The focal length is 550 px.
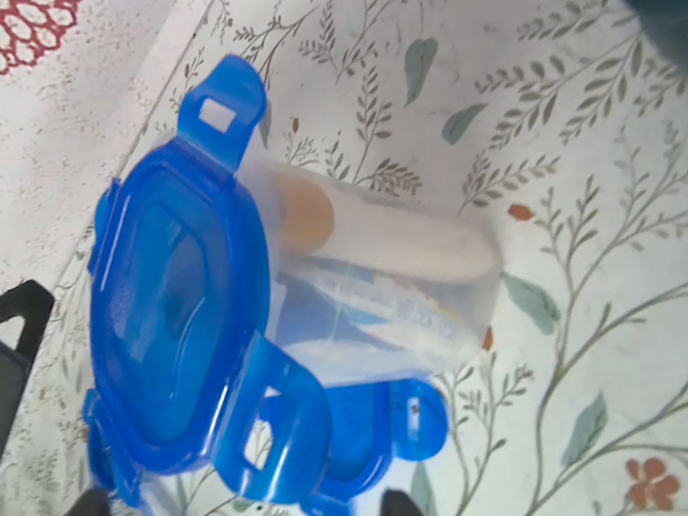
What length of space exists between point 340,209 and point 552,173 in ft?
0.345

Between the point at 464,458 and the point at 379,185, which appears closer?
the point at 464,458

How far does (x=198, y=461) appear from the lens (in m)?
0.128

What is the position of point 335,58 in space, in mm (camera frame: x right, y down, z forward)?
(-7, -111, 321)

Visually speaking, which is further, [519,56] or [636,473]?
[519,56]

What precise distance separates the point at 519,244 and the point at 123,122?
1.377 ft

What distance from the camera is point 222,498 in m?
0.357

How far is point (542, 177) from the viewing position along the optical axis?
239 mm

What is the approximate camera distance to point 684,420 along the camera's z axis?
20.6 cm

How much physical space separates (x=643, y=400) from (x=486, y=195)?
0.091 meters

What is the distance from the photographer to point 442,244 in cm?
21.8

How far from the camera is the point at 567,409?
22.9cm

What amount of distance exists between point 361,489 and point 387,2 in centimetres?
23.4

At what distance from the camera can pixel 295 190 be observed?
161 millimetres

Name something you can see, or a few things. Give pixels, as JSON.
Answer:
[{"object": "clear plastic jar", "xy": [382, 275]}]

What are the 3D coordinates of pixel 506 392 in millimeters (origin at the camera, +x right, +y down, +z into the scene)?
(63, 50, 245)

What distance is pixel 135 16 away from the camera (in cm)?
44.3

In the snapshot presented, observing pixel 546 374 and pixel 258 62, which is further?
pixel 258 62
